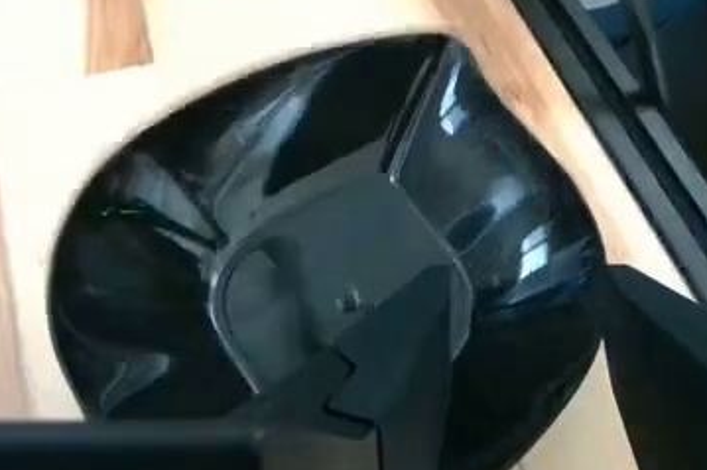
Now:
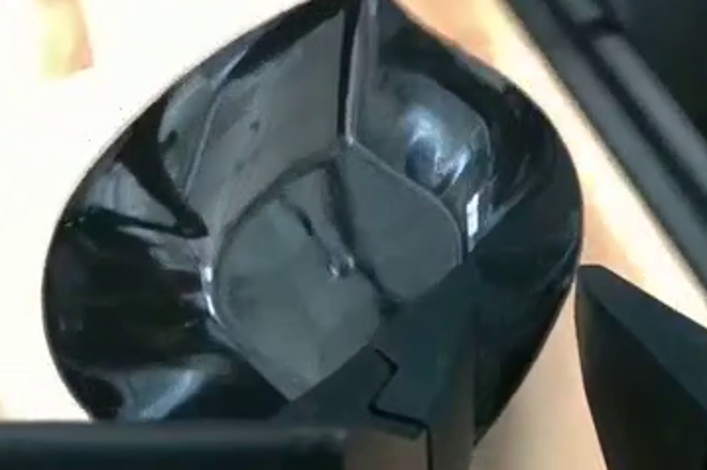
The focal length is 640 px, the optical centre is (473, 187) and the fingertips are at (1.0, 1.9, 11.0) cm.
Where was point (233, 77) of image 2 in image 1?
[291, 97]
